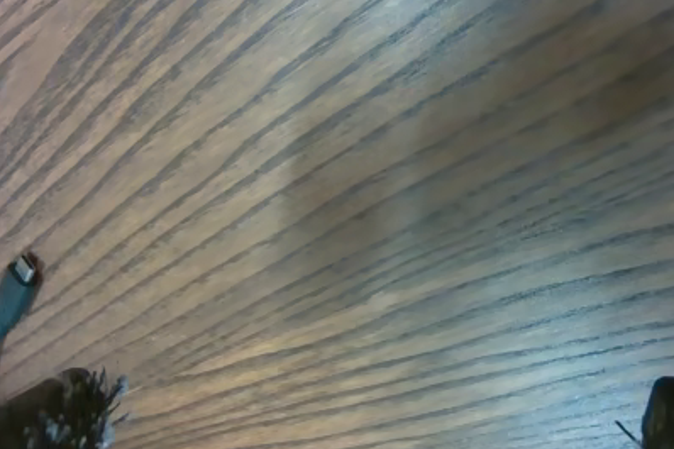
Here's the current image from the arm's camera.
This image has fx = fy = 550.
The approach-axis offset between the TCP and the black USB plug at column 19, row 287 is 101 millimetres.
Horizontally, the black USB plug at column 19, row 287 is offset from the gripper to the left.
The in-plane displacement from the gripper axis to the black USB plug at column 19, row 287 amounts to 137 millimetres left and 44 millimetres down.
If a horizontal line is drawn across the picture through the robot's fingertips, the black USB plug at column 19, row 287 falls above it.
